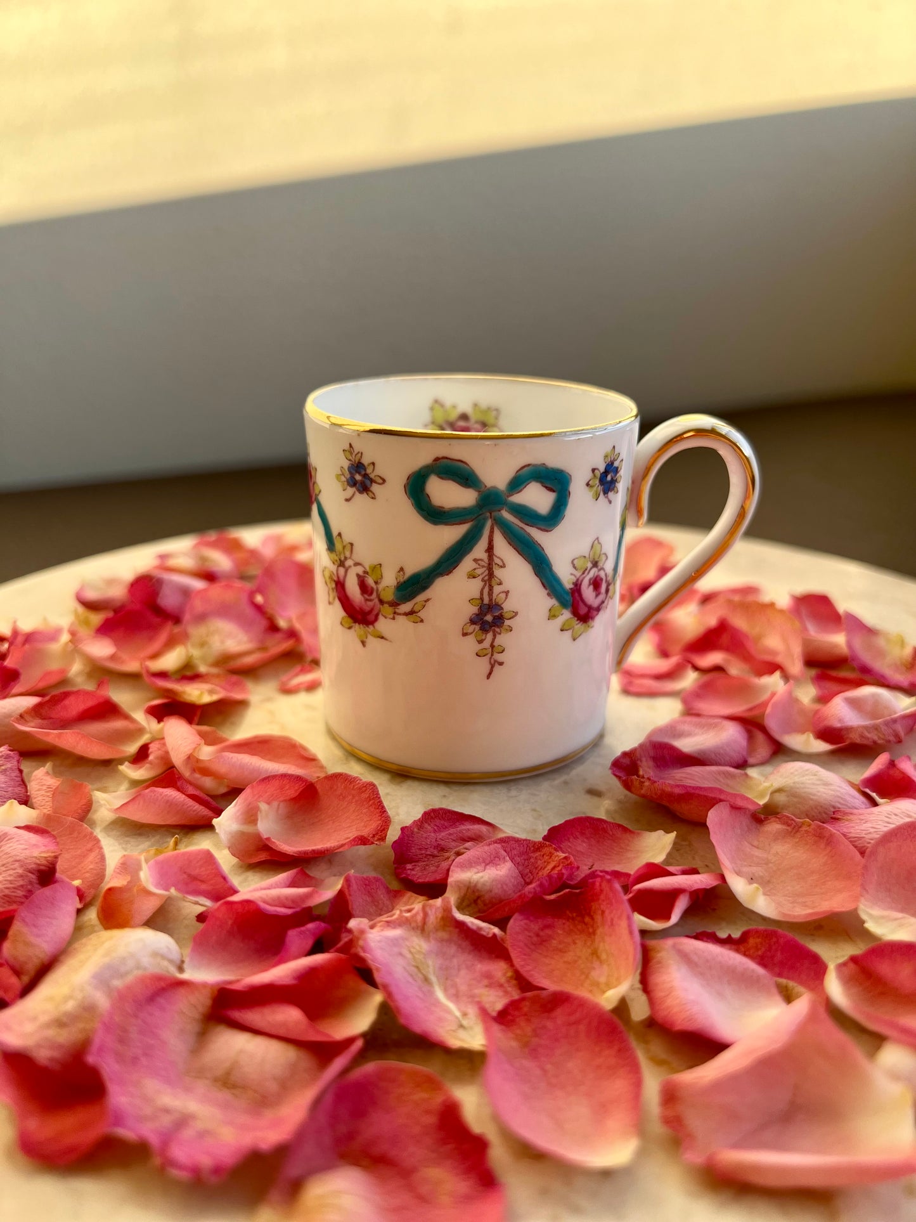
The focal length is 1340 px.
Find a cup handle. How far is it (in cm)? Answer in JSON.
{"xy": [716, 536], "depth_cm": 23.2}
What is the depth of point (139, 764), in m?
0.224
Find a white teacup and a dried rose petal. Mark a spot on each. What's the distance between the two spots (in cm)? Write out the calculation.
White teacup: pixel (485, 561), depth ≈ 21.0 cm
Dried rose petal: pixel (201, 1078), depth ≈ 16.4 cm
Gap across the image ≈ 7.4 cm
Depth gap = 21.0 - 16.4 = 4.6 cm
Distance = √(gap across the image² + depth gap²) = √(7.4² + 4.6²) = 8.7 cm
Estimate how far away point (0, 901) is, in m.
0.185
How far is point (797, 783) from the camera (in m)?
0.212
